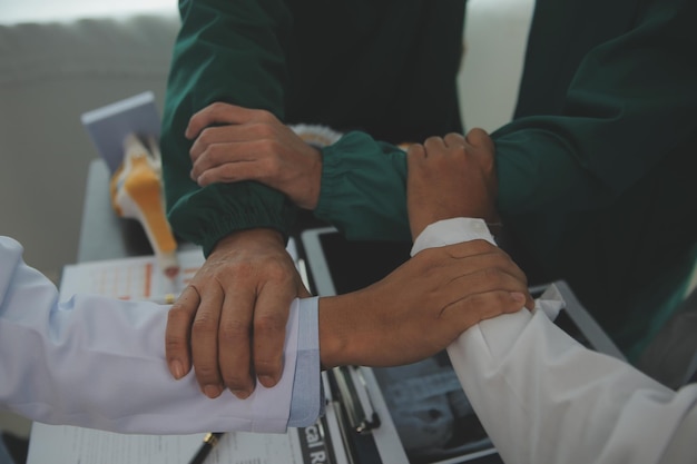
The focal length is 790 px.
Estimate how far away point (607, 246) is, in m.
0.88
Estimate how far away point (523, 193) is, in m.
0.74
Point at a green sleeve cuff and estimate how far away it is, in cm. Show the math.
Location: (229, 213)
Edge pixels: (168, 218), (294, 206)
Apparent size = √((294 - 168)² + (218 - 206)²) = 127 px
Actual size ≈ 11.4 cm
Depth = focal length · actual size / apparent size = 790 · 11.4 / 127 = 70.9 cm
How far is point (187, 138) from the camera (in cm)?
74.9
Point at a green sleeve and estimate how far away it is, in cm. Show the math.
Location: (364, 189)
Edge pixels: (346, 134), (382, 239)
Apparent size = √((382 - 346)² + (239 - 134)²) = 111 px
Actual size ≈ 10.6 cm
Depth = focal length · actual size / apparent size = 790 · 10.6 / 111 = 75.4 cm
